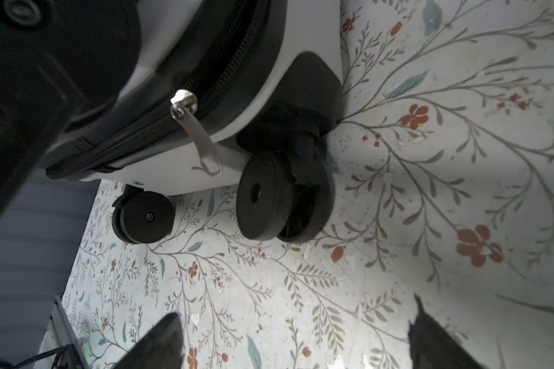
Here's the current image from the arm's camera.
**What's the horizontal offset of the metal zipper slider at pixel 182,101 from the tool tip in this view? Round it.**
0.05 meters left

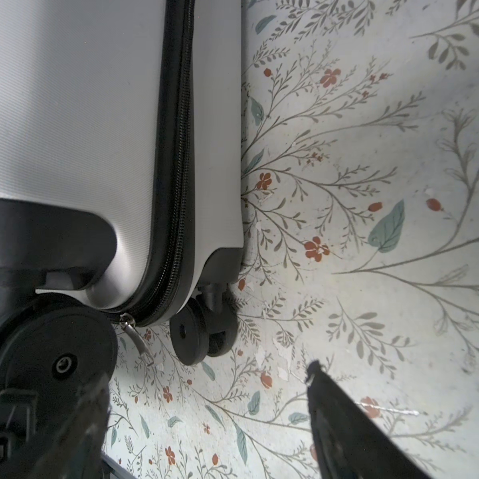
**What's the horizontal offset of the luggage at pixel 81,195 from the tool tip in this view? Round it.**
0.06 meters left

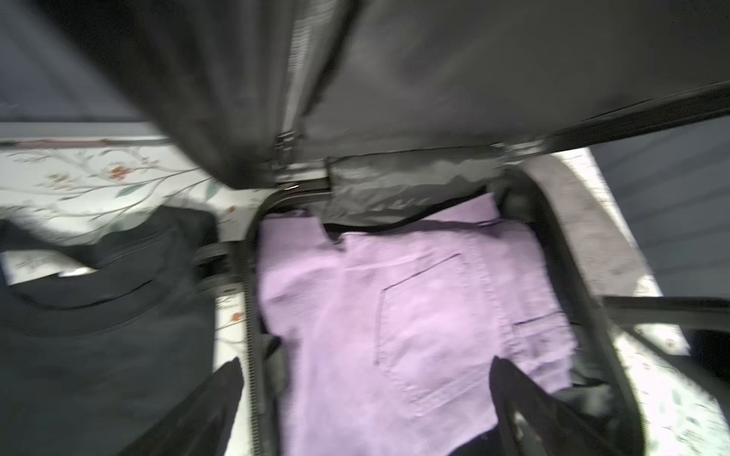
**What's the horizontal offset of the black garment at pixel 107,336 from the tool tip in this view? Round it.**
0.22 meters left

